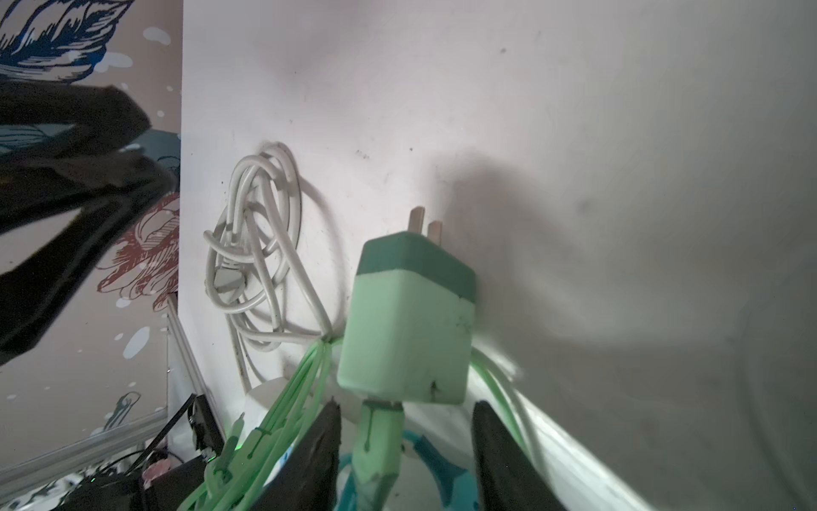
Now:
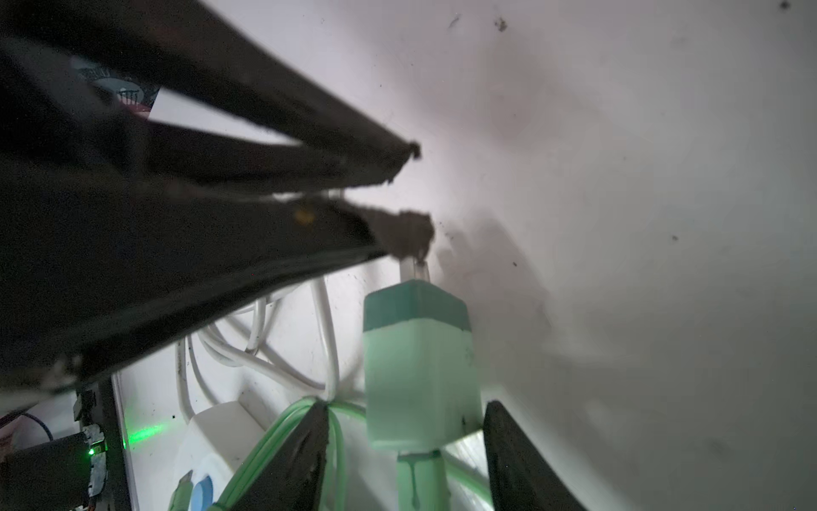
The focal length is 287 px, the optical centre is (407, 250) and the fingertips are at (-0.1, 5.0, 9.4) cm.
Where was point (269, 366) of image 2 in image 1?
[291, 334]
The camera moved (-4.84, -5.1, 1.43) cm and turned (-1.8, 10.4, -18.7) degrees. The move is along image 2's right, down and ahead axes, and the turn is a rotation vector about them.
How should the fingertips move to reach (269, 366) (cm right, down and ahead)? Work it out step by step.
Same point in image 1: (291, 334)
Lens distortion: small
With the camera's turn undone = (291, 334) rotated by (1.8, -10.4, 18.7) degrees = (204, 278)
Shift in y = 278 - 366 = -88 px
Pixels from centre = 278 - 250 = 28 px
Depth = (focal length * move down - pixels from centre * move ahead) / shift = (287 * (-5.1) - 28 * 1.43) / (-88) = (-1463.7 - 40.04) / (-88) = -1503.74 / (-88) = 17.1 cm
Right of the camera: about -8.2 cm
Down from the camera: about 6.4 cm
Offset = (right, down, depth) - fingertips = (-8.2, 6.4, 17.1) - (-0.1, 5.0, 9.4) = (-8.1, 1.4, 7.7) cm
Between the fingers? no
